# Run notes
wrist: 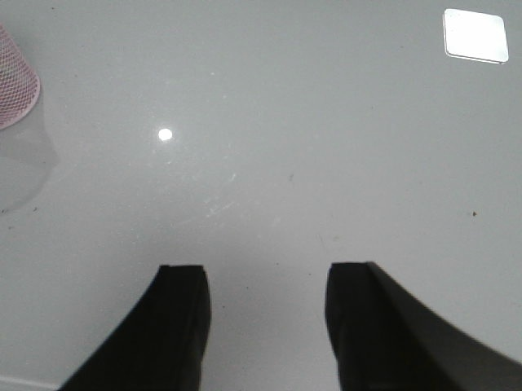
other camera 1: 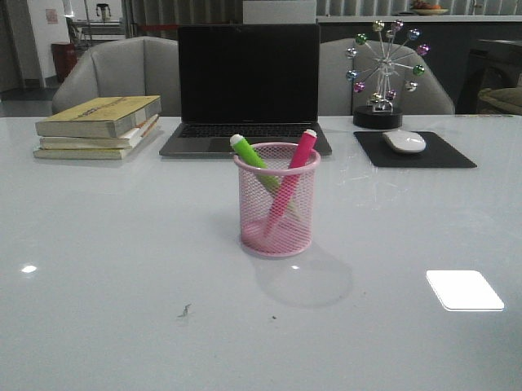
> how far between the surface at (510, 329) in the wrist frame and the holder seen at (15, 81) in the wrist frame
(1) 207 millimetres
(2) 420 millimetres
(2)
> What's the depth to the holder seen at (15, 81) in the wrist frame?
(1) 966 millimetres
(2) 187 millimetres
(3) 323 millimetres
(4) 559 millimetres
(3)
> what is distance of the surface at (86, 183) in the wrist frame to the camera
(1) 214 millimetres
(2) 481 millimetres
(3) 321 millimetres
(3)
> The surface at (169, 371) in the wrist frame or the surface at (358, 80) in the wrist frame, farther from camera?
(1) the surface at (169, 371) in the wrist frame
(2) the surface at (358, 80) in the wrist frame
(2)
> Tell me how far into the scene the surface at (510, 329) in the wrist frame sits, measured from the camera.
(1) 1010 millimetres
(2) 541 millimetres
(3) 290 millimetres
(3)
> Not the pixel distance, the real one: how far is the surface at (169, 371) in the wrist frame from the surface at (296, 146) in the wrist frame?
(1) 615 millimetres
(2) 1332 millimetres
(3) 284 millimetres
(3)
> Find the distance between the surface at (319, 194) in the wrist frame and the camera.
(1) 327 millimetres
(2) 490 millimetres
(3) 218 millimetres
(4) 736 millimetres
(1)
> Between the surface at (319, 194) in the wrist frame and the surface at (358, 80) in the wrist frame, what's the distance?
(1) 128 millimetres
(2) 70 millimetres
(1)
